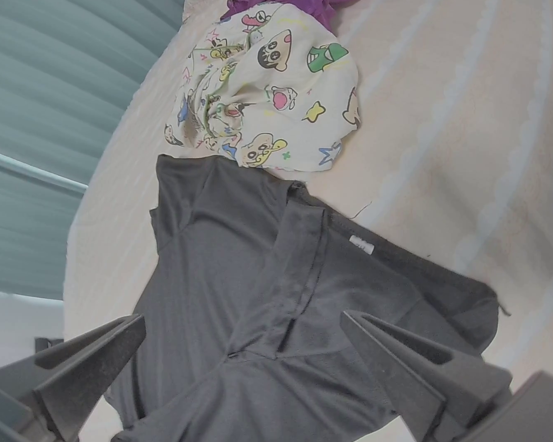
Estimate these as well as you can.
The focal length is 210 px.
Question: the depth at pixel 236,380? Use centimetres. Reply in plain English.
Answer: Maybe 19.1 centimeters.

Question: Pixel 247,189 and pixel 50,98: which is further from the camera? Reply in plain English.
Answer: Pixel 50,98 sits farther back.

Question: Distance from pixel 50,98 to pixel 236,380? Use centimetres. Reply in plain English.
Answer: Close to 162.6 centimeters.

